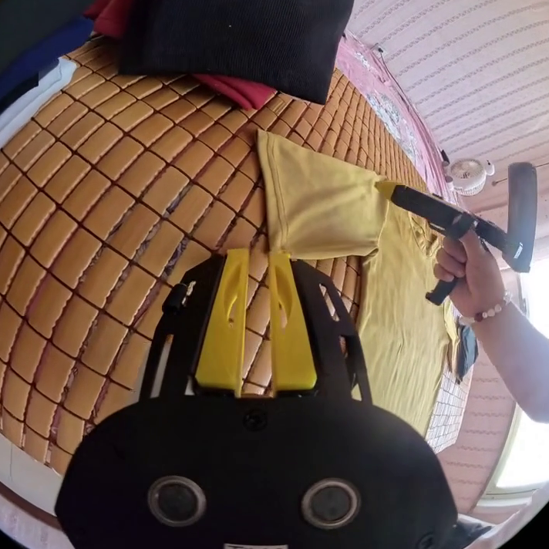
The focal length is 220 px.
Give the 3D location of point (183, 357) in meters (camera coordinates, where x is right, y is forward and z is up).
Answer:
(-0.030, 0.067, -0.028)

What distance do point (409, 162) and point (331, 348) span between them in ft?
2.14

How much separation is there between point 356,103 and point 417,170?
312mm

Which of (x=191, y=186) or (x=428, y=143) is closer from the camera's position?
(x=191, y=186)

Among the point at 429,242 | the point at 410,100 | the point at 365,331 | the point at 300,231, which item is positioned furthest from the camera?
the point at 410,100

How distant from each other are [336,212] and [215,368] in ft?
0.73

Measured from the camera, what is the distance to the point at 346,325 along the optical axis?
8.3cm

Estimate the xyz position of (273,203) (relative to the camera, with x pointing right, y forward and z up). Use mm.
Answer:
(-1, 183, 62)

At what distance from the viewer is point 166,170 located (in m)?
0.13

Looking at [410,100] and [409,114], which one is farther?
[410,100]

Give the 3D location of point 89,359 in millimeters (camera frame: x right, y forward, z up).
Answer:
(-111, 98, -56)

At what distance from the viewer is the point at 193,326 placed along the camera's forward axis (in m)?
0.08

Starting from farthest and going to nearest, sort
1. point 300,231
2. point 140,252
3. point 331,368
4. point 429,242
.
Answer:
point 429,242 > point 300,231 > point 140,252 > point 331,368

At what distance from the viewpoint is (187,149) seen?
0.14 m

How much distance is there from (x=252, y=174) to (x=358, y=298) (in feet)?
0.58

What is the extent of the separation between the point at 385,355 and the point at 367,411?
0.859 ft

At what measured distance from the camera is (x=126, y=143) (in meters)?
0.12

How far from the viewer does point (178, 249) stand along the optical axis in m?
0.14

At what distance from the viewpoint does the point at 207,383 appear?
0.06 meters

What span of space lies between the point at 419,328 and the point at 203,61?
48.6cm

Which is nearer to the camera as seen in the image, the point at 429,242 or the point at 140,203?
the point at 140,203

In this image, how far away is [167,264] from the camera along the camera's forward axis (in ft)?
0.43

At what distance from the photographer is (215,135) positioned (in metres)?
0.16
